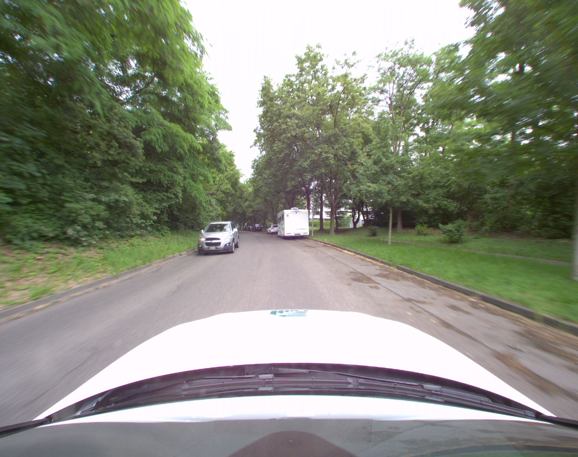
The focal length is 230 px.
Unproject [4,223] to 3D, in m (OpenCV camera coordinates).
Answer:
(-7.63, -0.15, 6.10)

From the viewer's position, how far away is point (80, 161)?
27.0 ft

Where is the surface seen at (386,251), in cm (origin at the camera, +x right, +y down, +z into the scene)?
(402, 92, 974)

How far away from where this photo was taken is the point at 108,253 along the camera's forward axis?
25.4 feet

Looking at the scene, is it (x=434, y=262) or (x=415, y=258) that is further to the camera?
(x=415, y=258)

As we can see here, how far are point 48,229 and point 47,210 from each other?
0.71m

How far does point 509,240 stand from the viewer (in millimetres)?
13128

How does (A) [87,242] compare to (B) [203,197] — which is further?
(B) [203,197]

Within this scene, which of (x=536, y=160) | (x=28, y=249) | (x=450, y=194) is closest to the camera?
(x=536, y=160)

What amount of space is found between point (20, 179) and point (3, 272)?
8.74 feet

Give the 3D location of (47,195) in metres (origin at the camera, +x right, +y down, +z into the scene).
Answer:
(-7.25, -0.98, 6.82)

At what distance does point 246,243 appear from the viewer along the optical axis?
18.7 m

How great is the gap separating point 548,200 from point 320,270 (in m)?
13.5

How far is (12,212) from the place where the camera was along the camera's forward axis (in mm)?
6298

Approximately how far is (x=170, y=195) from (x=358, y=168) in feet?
35.5

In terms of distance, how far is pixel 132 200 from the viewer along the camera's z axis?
906 cm

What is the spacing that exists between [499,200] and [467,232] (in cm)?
319

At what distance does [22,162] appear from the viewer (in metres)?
6.61

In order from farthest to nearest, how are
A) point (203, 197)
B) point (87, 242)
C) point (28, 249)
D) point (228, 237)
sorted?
point (203, 197), point (228, 237), point (87, 242), point (28, 249)

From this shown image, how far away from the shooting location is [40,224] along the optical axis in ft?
22.7

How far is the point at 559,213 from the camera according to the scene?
11.5 m

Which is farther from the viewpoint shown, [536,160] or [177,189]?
[177,189]

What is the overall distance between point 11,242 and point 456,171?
12360 mm
